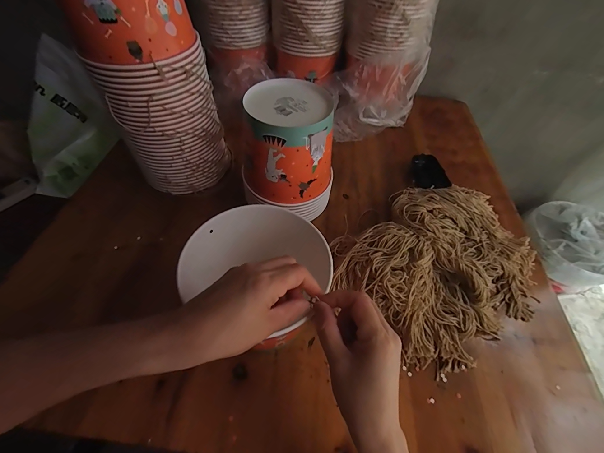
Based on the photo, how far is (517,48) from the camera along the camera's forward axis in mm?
679

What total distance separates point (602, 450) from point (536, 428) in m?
0.07

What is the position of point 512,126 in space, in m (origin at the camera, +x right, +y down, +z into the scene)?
(0.633, -0.301, 0.827)

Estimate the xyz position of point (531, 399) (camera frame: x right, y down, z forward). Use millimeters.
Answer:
(296, 223, 355)

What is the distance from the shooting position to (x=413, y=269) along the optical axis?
38.1 centimetres

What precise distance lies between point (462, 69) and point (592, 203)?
796mm

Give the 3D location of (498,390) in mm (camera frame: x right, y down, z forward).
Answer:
(260, 216, 363)

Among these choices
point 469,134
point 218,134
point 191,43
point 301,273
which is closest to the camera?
point 301,273

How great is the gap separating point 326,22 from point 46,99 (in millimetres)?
729

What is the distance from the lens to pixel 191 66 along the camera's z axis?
0.38m

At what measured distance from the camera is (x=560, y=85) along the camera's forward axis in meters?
0.73

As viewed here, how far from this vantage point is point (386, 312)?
14.86 inches

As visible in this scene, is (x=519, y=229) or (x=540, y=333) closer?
(x=540, y=333)

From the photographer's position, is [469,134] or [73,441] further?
[469,134]

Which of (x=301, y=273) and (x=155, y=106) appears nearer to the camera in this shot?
(x=301, y=273)

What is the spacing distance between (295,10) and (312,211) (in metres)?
0.40

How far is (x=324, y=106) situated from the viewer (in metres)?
0.39

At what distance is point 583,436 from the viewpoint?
0.33 meters

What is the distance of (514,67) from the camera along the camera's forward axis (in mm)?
708

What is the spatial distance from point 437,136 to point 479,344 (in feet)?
1.59

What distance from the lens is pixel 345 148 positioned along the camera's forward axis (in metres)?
0.63

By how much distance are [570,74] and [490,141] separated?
0.22 m

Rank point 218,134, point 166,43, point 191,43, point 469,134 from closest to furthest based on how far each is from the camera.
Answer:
point 166,43 < point 191,43 < point 218,134 < point 469,134
